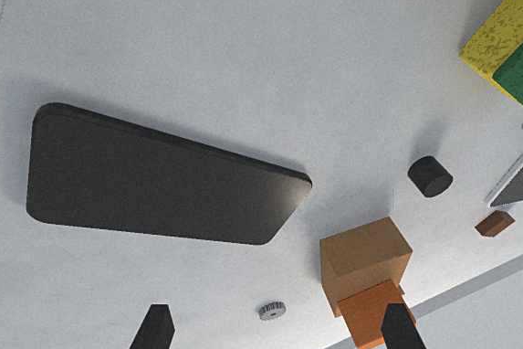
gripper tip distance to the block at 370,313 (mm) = 201
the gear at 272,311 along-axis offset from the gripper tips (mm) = 168
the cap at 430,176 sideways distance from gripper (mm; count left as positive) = -117
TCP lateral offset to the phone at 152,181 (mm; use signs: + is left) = +71
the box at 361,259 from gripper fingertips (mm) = 170
